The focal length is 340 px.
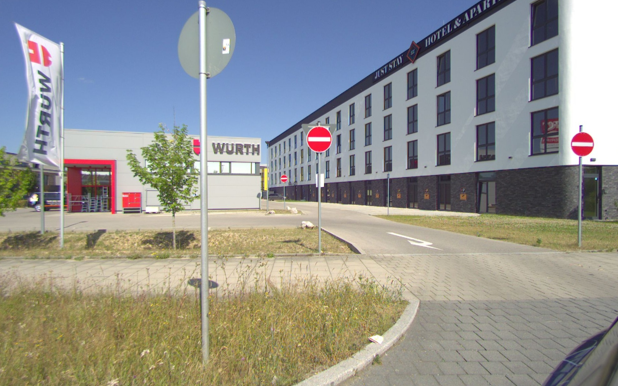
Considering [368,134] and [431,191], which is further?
[368,134]

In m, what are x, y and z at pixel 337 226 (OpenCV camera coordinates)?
(1.37, 1.55, 16.44)

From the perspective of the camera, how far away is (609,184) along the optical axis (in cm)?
1848

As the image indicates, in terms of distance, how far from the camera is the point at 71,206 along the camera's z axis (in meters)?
30.6

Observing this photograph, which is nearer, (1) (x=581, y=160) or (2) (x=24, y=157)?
(2) (x=24, y=157)

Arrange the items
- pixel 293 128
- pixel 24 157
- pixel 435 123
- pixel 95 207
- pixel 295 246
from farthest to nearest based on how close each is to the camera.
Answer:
pixel 293 128 → pixel 95 207 → pixel 435 123 → pixel 24 157 → pixel 295 246

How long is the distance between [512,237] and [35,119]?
587 inches

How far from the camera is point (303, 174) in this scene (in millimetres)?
61582

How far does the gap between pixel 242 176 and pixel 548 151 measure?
76.2 feet

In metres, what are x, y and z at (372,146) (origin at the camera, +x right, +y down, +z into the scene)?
(7.17, -5.06, 38.07)

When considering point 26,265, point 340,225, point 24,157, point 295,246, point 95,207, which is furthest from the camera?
point 95,207

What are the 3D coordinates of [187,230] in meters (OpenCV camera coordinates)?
(-5.79, 1.73, 15.90)

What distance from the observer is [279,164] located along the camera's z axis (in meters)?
78.5

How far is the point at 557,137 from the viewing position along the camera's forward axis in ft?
64.0

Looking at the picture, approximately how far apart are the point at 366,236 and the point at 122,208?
80.2ft

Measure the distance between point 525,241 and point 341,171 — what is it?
36.7m

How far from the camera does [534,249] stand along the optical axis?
7924 millimetres

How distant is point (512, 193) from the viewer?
2175cm

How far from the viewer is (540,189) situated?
787 inches

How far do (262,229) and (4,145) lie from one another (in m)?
10.1

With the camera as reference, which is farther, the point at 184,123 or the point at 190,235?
the point at 190,235

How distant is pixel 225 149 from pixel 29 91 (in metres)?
21.2

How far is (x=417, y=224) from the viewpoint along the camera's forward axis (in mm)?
16265
